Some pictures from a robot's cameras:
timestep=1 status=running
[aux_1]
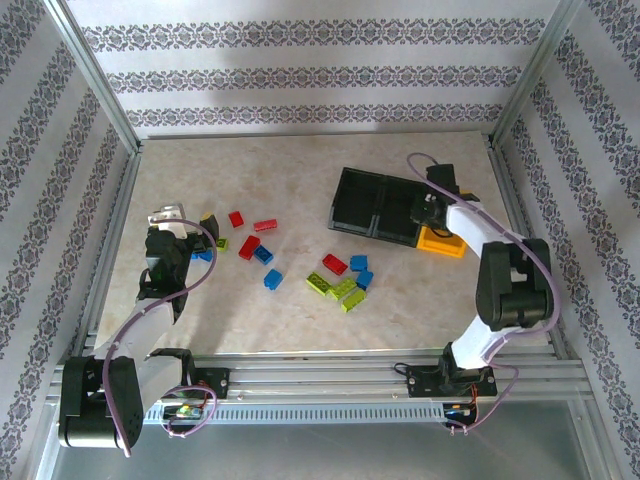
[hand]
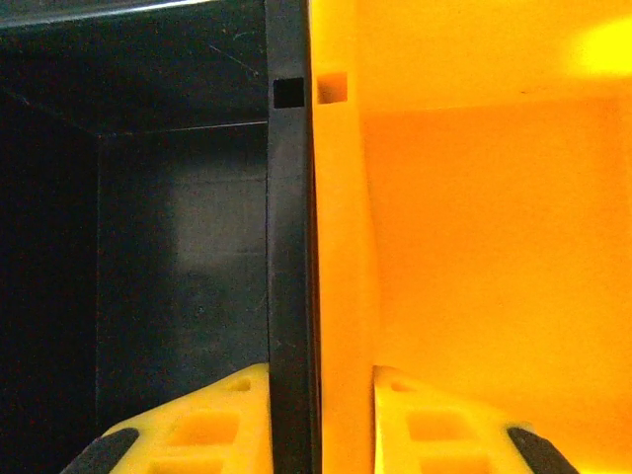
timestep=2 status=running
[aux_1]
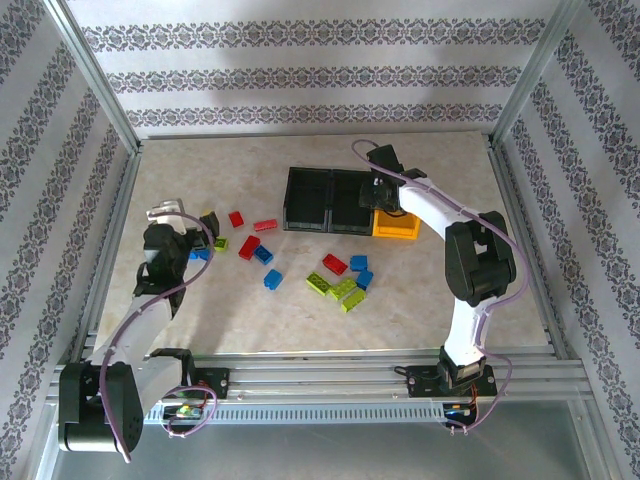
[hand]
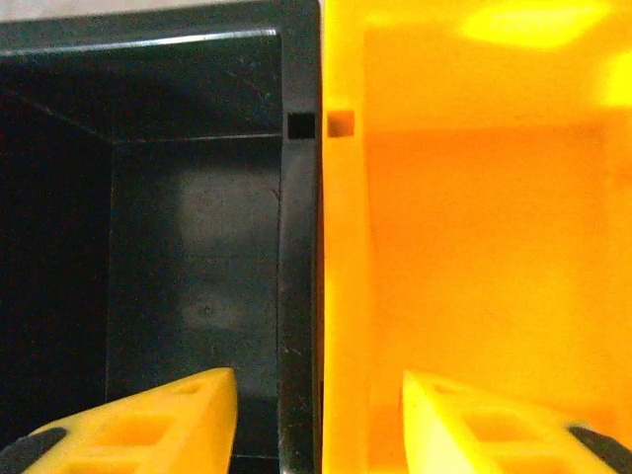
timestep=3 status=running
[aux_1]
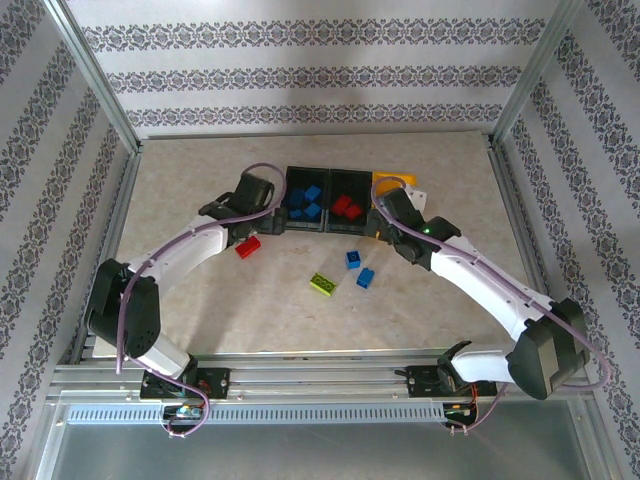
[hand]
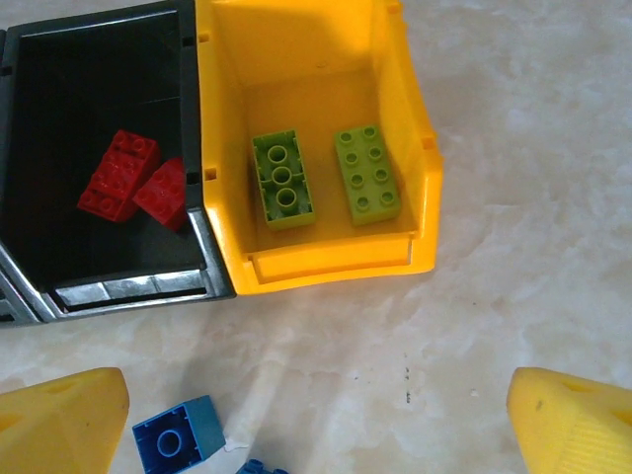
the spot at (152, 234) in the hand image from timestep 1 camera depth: 6.7 in
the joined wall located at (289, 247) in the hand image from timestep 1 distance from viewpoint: 3.2 in
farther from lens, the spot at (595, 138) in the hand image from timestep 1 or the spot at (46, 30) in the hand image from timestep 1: the spot at (595, 138) in the hand image from timestep 1
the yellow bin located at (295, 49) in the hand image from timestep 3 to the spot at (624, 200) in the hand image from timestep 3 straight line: 9.8 in
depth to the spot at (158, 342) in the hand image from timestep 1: 6.6 in
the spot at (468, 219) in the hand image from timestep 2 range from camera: 6.3 in
